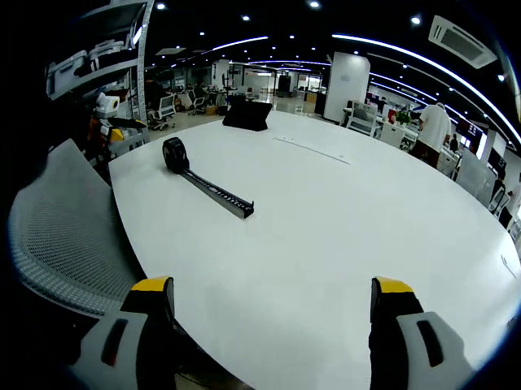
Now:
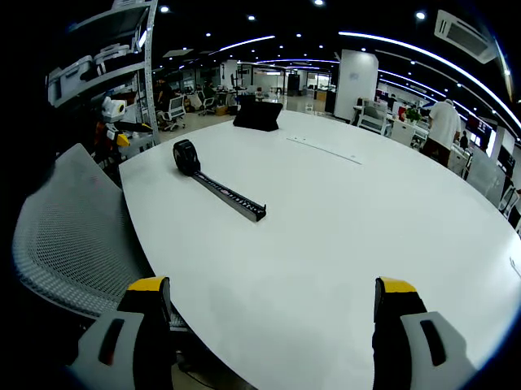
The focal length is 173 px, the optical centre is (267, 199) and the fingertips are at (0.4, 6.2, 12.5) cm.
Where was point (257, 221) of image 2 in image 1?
[245, 218]
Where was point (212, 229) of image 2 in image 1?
[200, 226]
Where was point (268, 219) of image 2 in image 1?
[256, 217]
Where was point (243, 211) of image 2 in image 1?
[231, 208]
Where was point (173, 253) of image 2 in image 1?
[163, 251]
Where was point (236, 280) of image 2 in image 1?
[226, 277]
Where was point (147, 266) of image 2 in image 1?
[137, 264]
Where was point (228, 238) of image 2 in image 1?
[217, 235]
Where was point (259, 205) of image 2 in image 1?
[246, 202]
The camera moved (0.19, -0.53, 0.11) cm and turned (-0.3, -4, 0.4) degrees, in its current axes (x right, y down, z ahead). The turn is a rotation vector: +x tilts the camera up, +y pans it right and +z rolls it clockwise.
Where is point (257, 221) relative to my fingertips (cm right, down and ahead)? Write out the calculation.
Match in image 1: (245, 218)
Lens distortion: small
Corrected for the turn = (245, 218) rotated by (0.3, 4, -0.4) degrees = (257, 217)
Shift in y = 217 − 221 = -4 px, too small to triangulate
Depth ≈ 29.7 cm
Right of the camera = (x − centre x) × depth ÷ focal length = (257 − 267) × 29.7 ÷ 173 = -1.7 cm
Down from the camera = (y − centre y) × depth ÷ focal length = (221 − 199) × 29.7 ÷ 173 = 3.8 cm
Offset = (right, down, depth) − fingertips = (-1.7, 3.8, 29.7) − (0.4, 6.2, 12.5) = (-2.1, -2.4, 17.2) cm
Would the fingertips close on that exact spot? no
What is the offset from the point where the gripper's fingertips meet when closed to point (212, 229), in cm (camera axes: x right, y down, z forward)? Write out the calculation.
Match in image 1: (200, 226)
Lens distortion: small
Corrected for the turn = (200, 226) rotated by (0.3, 4, -0.4) degrees = (214, 225)
Shift in y = 225 − 229 = -4 px, too small to triangulate
Depth ≈ 28.0 cm
Right of the camera ≈ -9.4 cm
Down from the camera ≈ 5.1 cm
Offset = (right, down, depth) − fingertips = (-9.4, 5.1, 28.0) − (0.4, 6.2, 12.5) = (-9.8, -1.1, 15.5) cm
Would the fingertips close on that exact spot? no
